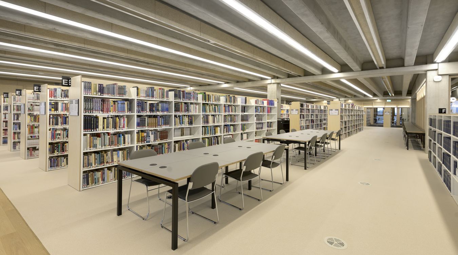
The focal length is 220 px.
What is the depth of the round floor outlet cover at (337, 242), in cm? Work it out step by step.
Edge pixels: (324, 239), (347, 246)
Physical size ~ 27.6 cm
Apparent size = sqrt((347 - 324)**2 + (246 - 239)**2) = 24 px
Distance = focal length * physical size / apparent size = 220 * 27.6 / 24 = 253.0 cm
